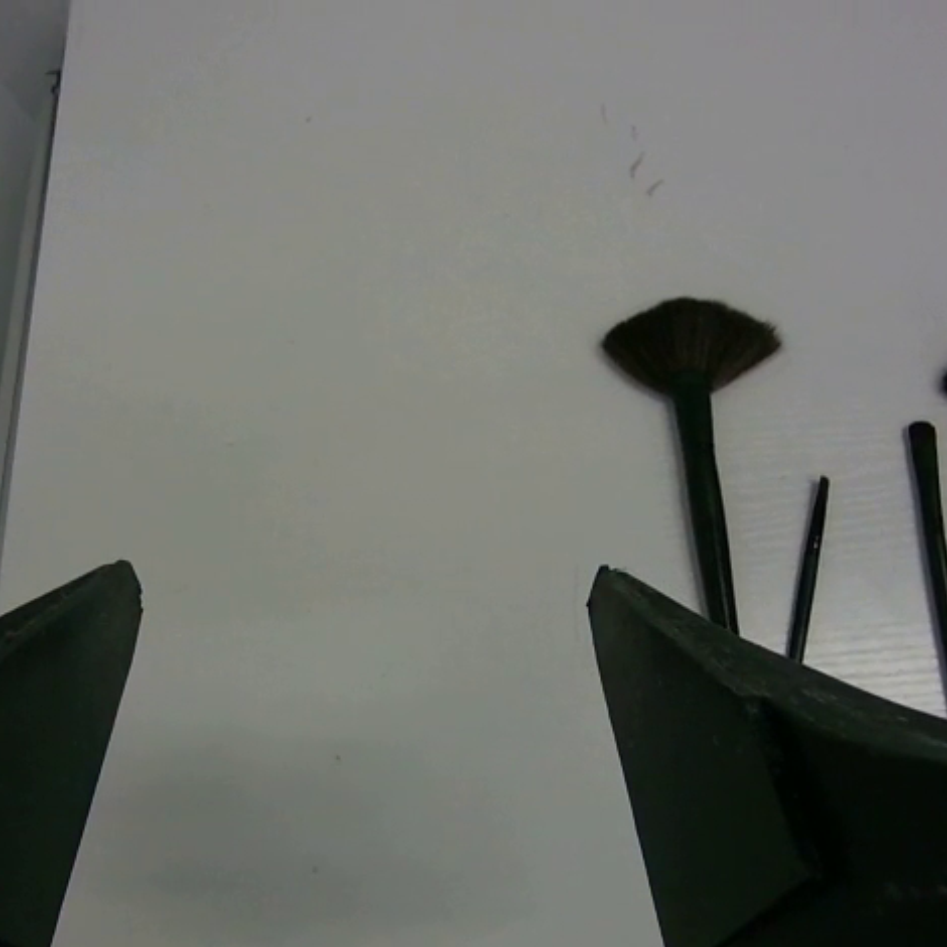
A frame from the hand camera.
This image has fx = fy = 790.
Facing the camera, which way do I nudge the thin black brush near x=921, y=434 so it gets nearer the black fan brush near x=684, y=347, my left or right?
right
Measuring each object's horizontal distance from the right edge of the image, which is closer, the black fan brush near x=684, y=347 or the thin black brush near x=921, y=434?
the thin black brush
